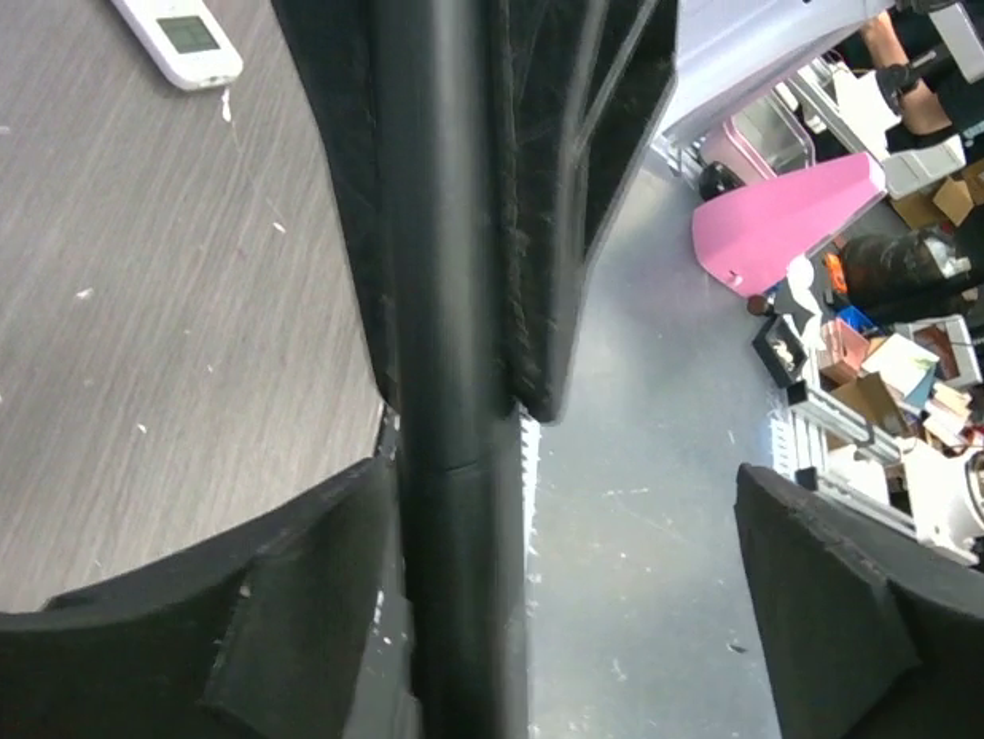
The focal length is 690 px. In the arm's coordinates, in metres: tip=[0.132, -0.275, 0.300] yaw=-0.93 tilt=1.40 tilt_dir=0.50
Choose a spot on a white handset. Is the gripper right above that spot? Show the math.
White handset: at (182, 35)
Spot straight below the gripper: (199, 622)
Gap right in the image ≈ -0.097 m
Gap up in the image ≈ 0.335 m
Image right, in the arm's axes = (cos(yaw), sin(yaw)) = (cos(-0.93), sin(-0.93)) = (0.598, -0.802)
Image up, in the arm's axes = (-sin(yaw), cos(yaw)) = (0.802, 0.598)
Move = gap right · image right + gap up · image up = -0.097 · (0.598, -0.802) + 0.335 · (0.802, 0.598) = (0.211, 0.278) m
Goal = tip + move = (0.132, -0.275) + (0.211, 0.278) = (0.343, 0.003) m
Length of the move = √(0.211² + 0.278²) = 0.349 m
Lined up (within 0.02 m)? 0.349 ≥ 0.02, so no
